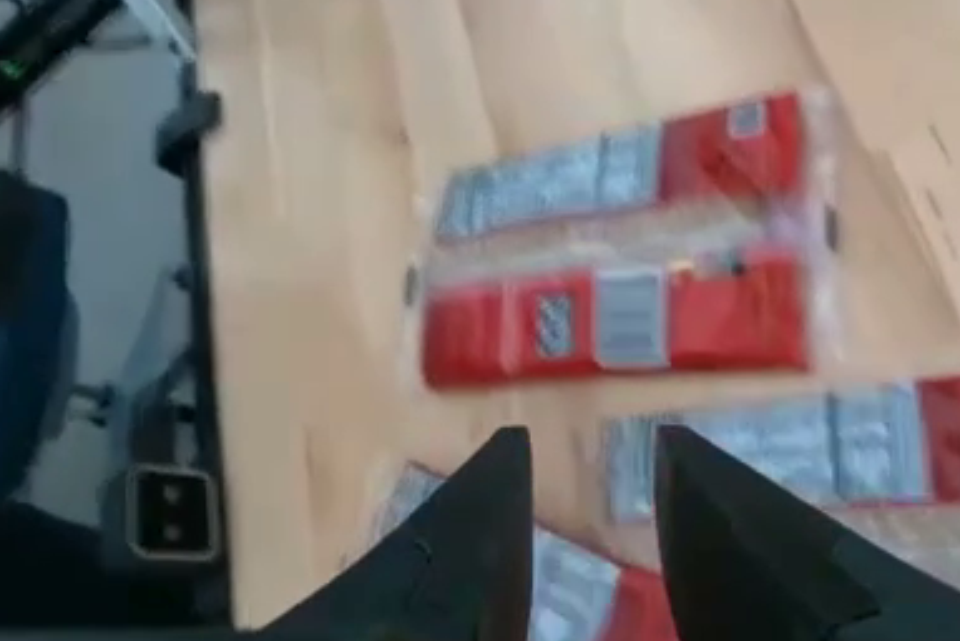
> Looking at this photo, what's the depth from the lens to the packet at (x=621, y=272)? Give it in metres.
Roughly 0.304 m.
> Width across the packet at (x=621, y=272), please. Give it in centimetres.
My estimate is 9.6 cm.
